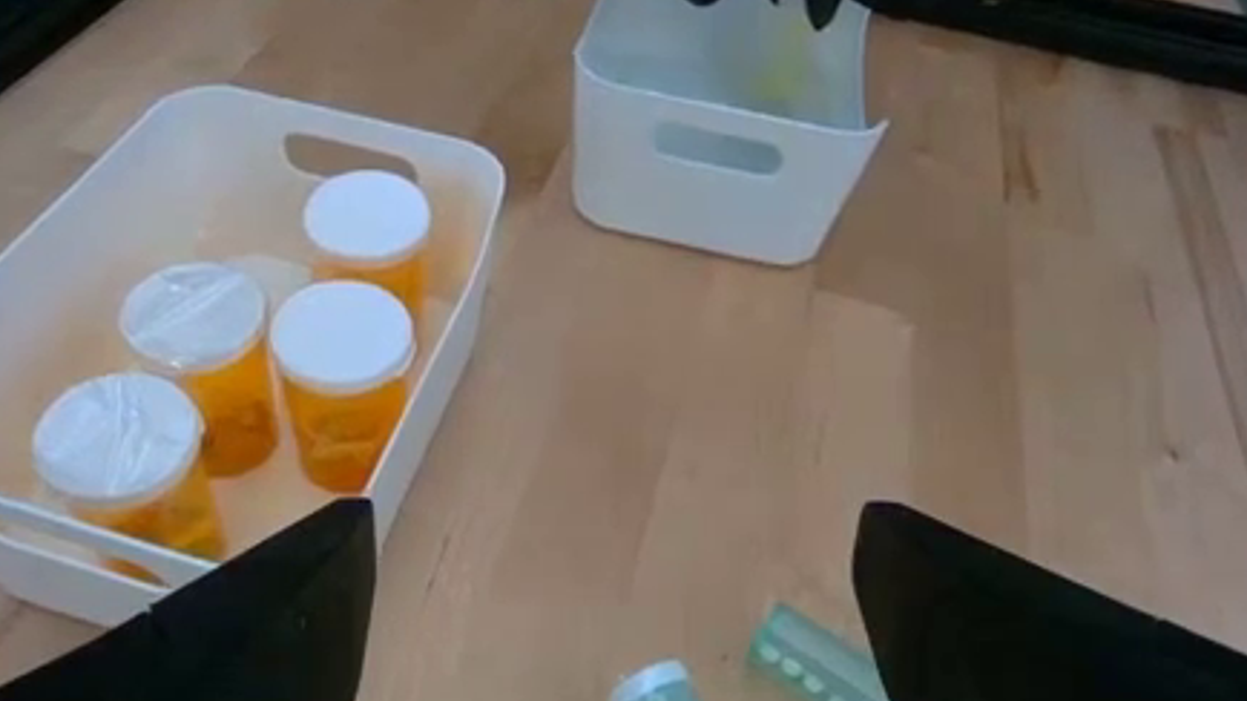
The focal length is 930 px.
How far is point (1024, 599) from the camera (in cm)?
7.8
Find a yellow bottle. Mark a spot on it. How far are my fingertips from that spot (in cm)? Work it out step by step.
Where the fingertips would meet: pixel (613, 560), depth: about 11.0 cm
Yellow bottle: pixel (343, 343), depth: about 30.2 cm
Ahead = object depth - fingertip depth = 30.2 - 11.0 = 19.2 cm
Right of the fingertips: about -7.0 cm
Down from the fingertips: about -3.7 cm
Straight-line distance = sqrt(ahead^2 + right^2 + down^2) = sqrt(19.2^2 + (-7.0)^2 + (-3.7)^2) = 20.8 cm
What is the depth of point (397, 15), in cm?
58.9
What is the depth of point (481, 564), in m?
0.33
